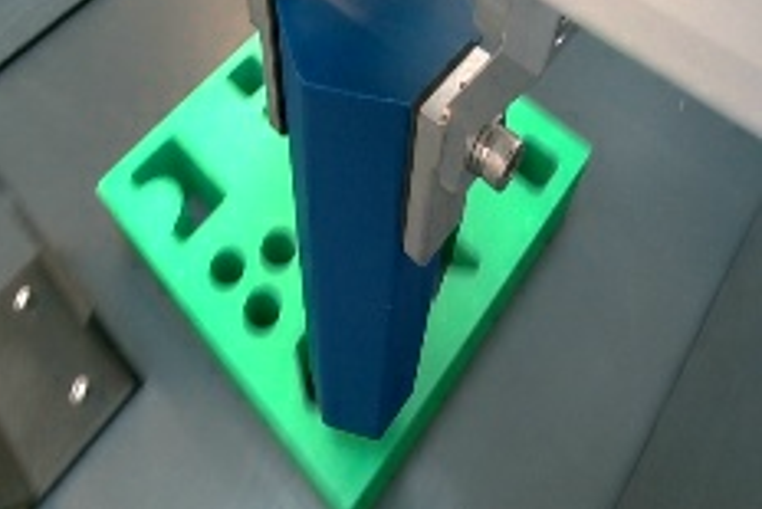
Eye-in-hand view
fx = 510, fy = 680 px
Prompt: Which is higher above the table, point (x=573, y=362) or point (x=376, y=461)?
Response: point (x=376, y=461)

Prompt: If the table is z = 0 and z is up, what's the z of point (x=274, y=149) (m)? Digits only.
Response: 0.048

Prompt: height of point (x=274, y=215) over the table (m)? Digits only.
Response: 0.048

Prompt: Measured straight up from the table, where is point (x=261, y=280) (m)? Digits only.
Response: 0.049

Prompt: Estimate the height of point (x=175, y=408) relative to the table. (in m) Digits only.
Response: 0.000

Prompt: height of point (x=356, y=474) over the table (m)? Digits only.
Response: 0.047

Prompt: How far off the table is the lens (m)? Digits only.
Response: 0.306

